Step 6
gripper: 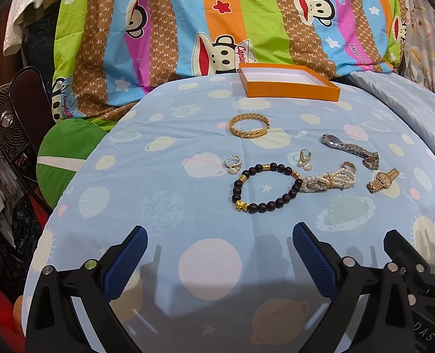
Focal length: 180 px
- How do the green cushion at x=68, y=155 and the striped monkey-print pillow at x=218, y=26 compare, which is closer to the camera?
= green cushion
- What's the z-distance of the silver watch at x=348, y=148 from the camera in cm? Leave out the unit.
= 18.7
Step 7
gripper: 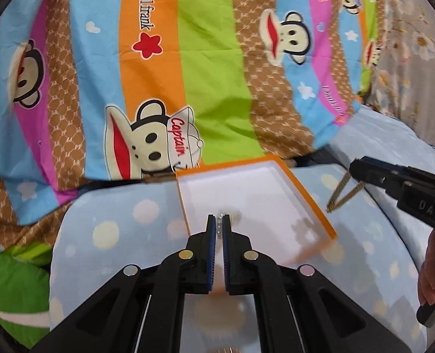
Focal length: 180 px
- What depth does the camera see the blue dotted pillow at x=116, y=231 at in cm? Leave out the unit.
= 24.4
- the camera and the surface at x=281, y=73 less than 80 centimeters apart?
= yes
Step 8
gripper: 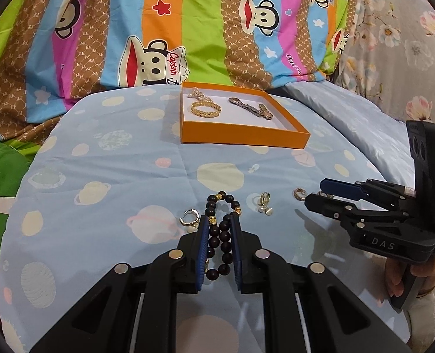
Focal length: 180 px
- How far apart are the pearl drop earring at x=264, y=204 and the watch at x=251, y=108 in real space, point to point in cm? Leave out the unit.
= 24.6
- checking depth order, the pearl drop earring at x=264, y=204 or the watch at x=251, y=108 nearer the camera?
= pearl drop earring
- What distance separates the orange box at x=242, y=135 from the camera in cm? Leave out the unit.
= 24.6
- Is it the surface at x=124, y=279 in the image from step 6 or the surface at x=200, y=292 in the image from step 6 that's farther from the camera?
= surface at x=200, y=292 in the image from step 6
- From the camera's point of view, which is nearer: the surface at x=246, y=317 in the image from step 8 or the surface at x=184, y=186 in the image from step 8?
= surface at x=246, y=317 in the image from step 8
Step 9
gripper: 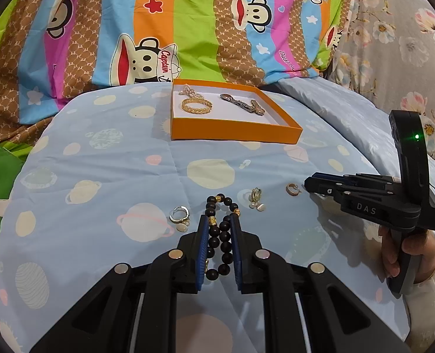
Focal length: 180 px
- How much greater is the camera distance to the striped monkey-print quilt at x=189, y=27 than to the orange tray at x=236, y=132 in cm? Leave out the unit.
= 17.8
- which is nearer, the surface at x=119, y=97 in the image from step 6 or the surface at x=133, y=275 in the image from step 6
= surface at x=133, y=275 in the image from step 6
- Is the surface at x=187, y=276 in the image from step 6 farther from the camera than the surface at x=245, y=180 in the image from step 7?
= no
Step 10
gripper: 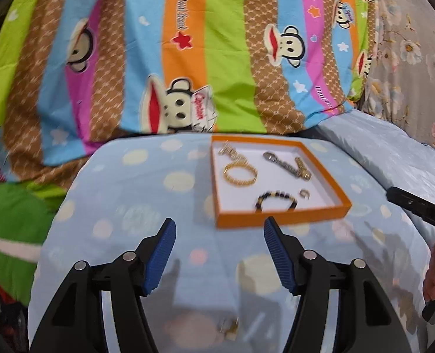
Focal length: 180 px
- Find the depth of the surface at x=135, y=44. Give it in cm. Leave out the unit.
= 35.1
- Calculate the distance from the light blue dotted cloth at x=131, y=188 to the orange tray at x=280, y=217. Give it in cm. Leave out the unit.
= 22.1
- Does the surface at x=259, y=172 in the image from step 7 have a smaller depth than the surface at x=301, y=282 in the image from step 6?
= no
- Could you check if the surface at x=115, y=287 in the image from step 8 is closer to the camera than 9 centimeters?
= yes
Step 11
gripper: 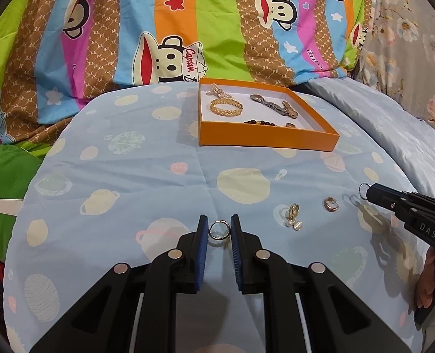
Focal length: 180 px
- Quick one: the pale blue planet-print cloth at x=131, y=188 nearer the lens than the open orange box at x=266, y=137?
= yes
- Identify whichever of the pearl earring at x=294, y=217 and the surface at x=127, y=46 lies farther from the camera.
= surface at x=127, y=46
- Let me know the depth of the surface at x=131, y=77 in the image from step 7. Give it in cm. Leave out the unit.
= 28.7
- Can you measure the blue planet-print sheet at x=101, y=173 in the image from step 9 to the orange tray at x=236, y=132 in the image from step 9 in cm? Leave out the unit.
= 18.4
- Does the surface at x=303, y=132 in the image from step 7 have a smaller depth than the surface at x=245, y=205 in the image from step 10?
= no
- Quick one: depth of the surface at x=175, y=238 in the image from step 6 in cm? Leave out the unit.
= 14.0
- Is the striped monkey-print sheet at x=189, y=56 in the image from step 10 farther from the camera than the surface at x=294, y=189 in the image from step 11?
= yes
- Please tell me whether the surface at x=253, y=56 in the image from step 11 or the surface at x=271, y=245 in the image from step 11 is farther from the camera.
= surface at x=253, y=56 in the image from step 11
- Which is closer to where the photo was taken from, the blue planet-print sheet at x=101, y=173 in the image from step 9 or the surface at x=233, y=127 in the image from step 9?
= blue planet-print sheet at x=101, y=173 in the image from step 9
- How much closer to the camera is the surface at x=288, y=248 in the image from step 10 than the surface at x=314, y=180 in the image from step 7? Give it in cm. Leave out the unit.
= 26.7
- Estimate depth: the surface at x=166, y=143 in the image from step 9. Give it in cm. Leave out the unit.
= 22.9
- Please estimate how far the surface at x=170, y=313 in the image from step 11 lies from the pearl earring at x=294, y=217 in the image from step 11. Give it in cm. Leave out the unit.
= 14.1
